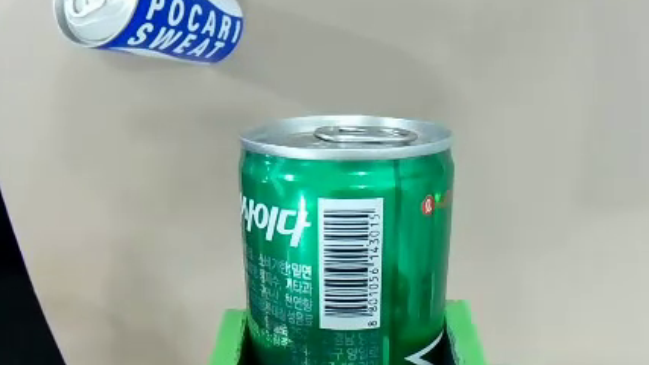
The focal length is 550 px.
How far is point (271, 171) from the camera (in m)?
0.11
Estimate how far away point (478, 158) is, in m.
0.33
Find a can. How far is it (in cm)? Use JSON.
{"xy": [344, 193], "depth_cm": 11.0}
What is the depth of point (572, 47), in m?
0.31
